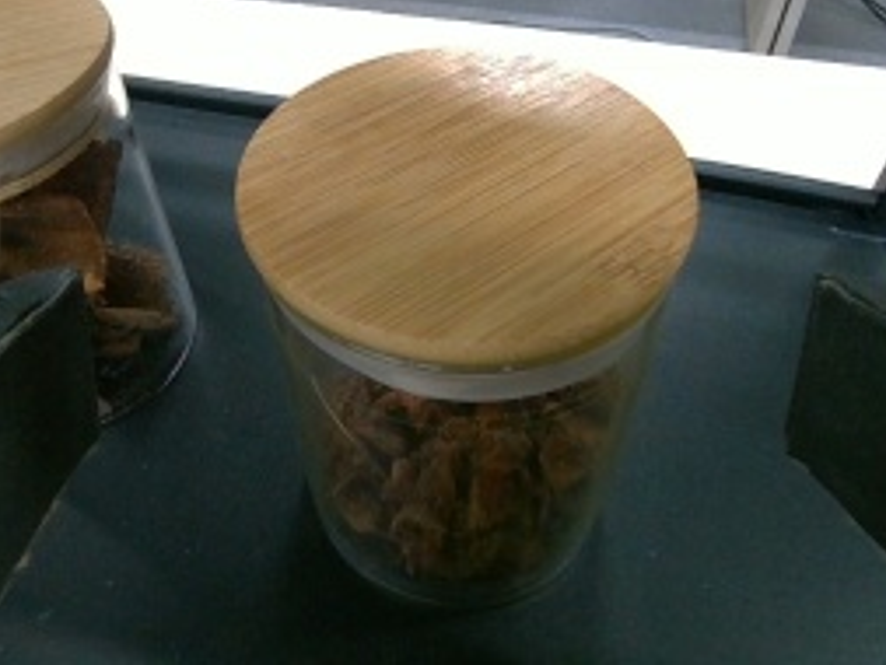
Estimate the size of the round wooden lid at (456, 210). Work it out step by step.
Real size ≈ 6.5 cm
Endpoints: (239, 210), (695, 210)
Apparent size = 695 − 239 = 456 px
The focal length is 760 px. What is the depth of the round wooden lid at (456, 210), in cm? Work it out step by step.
Depth = focal length × real size ÷ apparent size = 760 × 6.5 ÷ 456 = 10.8 cm
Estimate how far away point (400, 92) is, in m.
0.130
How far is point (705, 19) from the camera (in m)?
1.623
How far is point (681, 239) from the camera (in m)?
0.103
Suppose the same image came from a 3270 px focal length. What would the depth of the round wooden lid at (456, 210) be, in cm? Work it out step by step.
Depth = focal length × real size ÷ apparent size = 3270 × 6.5 ÷ 456 = 46.6 cm
